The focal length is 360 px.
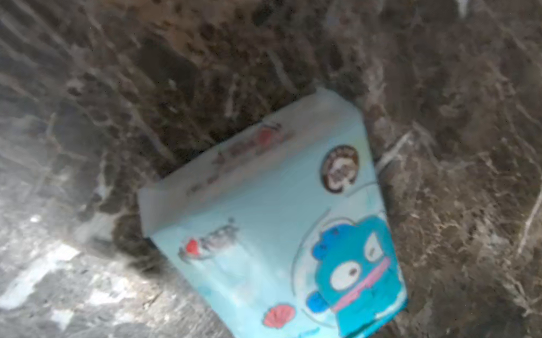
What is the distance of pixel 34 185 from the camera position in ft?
0.309

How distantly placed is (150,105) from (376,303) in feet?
0.262

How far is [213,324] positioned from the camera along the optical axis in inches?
5.00

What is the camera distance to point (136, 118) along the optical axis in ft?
0.309

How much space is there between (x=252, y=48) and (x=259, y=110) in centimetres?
1.5

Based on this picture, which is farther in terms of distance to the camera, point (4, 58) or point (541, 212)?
point (541, 212)

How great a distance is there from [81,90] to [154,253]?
45 millimetres

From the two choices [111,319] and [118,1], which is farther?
[111,319]

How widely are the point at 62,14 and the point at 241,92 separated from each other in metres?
0.039

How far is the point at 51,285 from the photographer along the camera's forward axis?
0.106m

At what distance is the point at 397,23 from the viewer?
10.2 cm

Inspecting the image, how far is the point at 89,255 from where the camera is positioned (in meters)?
0.105

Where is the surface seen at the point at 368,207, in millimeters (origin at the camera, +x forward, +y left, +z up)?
(90, -25, -9)

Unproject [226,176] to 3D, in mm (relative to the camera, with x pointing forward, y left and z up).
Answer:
(86, 10, -2)

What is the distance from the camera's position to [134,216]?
0.104m

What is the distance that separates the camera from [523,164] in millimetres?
141

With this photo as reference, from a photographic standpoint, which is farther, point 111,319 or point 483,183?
point 483,183

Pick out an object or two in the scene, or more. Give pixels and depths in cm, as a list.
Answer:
- cartoon pack (278, 241): 8.5 cm
